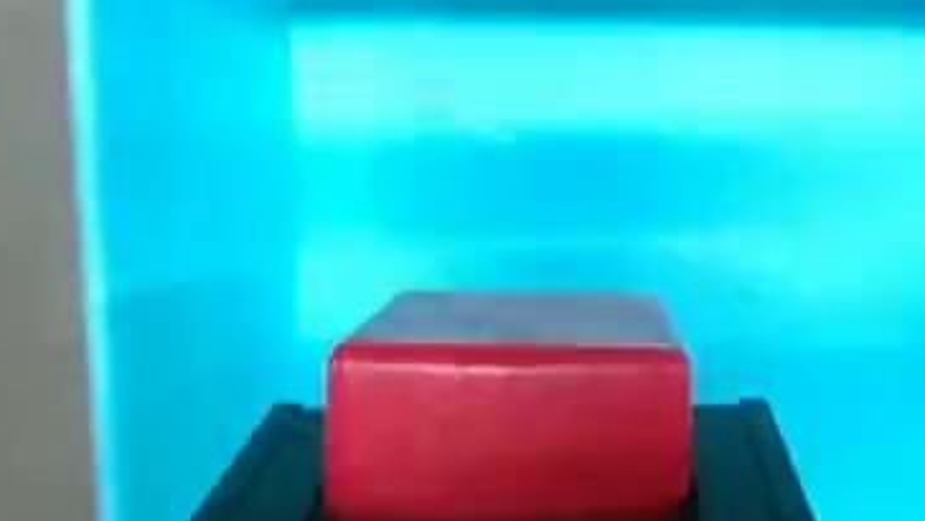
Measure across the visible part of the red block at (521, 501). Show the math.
Physical span ≈ 4.3 cm
Opposite edges: (326, 501), (682, 501)
Apparent span = 682 − 326 = 356 px
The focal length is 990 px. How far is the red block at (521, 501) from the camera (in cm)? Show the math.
Depth = focal length × physical span ÷ apparent span = 990 × 4.3 ÷ 356 = 12.0 cm
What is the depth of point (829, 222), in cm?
28.9
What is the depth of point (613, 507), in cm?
11.9
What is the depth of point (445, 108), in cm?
28.6
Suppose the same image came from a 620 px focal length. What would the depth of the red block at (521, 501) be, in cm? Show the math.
Depth = focal length × physical span ÷ apparent span = 620 × 4.3 ÷ 356 = 7.5 cm
